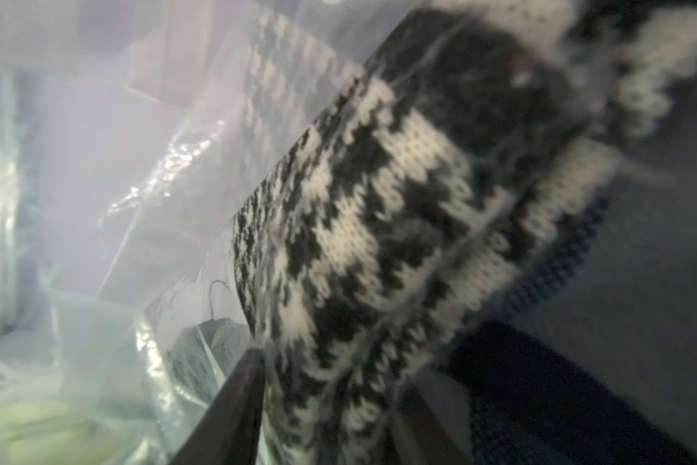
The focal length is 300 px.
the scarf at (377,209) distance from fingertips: 0.06 m
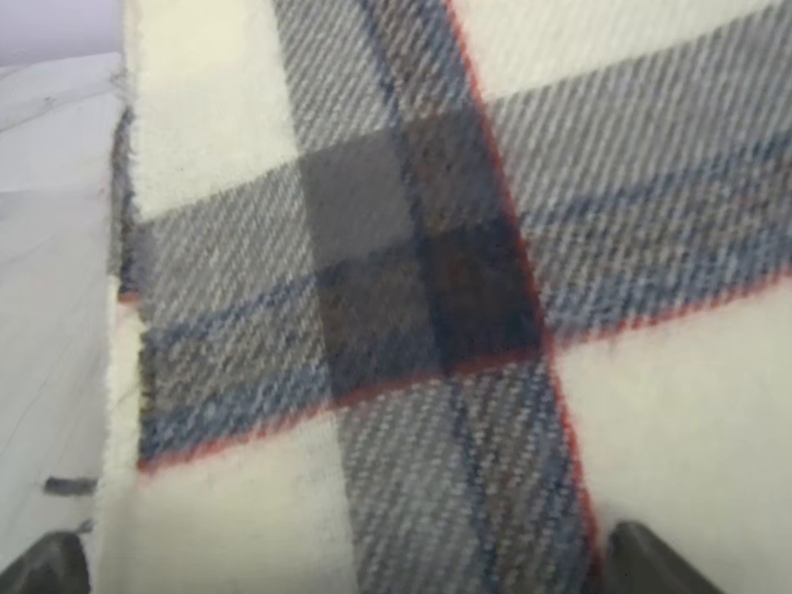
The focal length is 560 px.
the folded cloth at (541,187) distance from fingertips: 0.08 m
